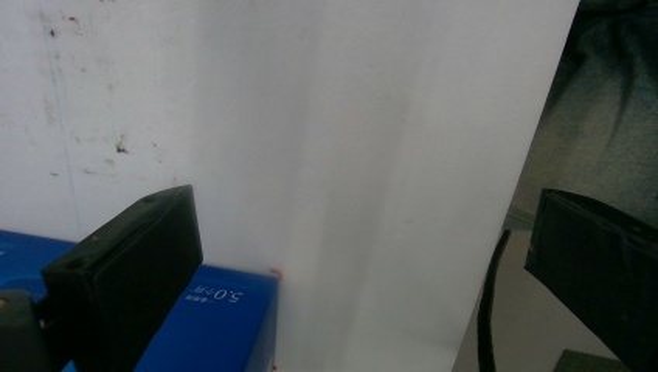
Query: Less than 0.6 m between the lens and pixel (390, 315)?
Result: Yes
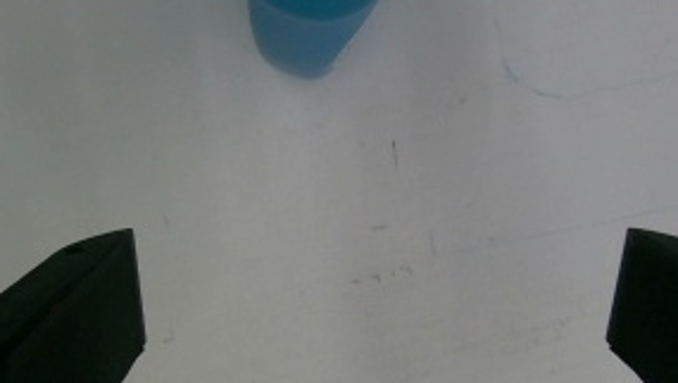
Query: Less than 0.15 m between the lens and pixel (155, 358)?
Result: No
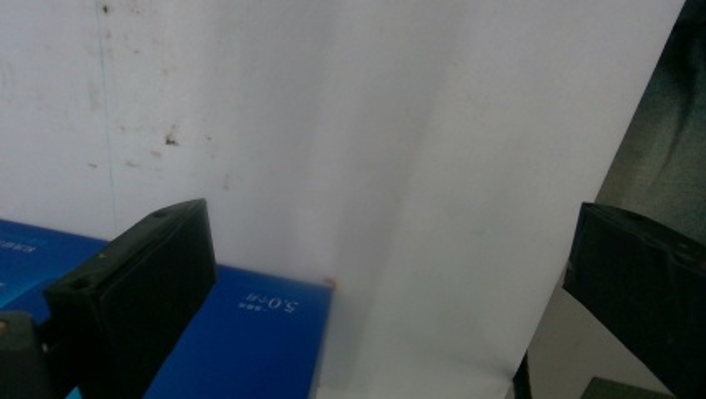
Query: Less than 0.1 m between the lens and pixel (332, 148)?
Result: No
